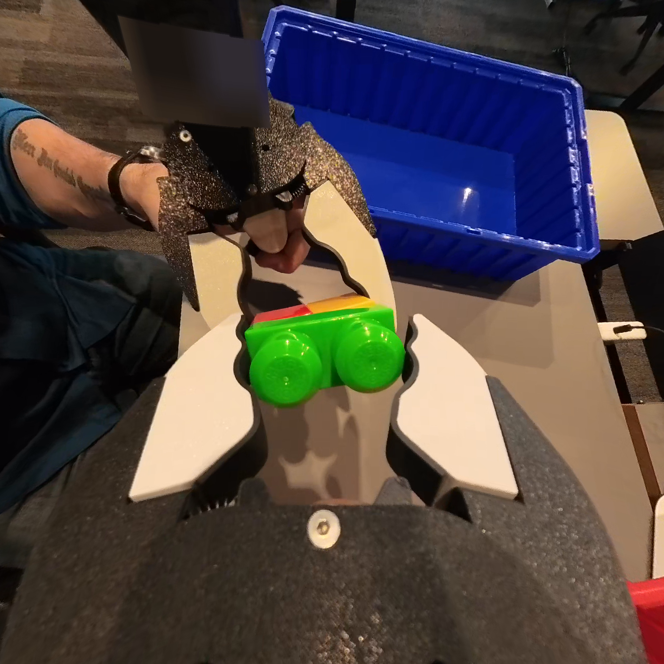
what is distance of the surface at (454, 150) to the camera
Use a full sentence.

The depth at the surface at (454, 150) is 45.8 cm.

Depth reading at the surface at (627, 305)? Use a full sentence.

Measured from the camera, the surface at (627, 305) is 51.0 cm away.

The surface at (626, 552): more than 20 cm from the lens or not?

yep

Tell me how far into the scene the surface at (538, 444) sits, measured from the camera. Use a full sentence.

The estimated depth of the surface at (538, 444) from the camera is 6.8 cm.

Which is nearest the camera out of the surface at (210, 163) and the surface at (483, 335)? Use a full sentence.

Of the two, the surface at (210, 163) and the surface at (483, 335), the one nearest the camera is the surface at (210, 163).

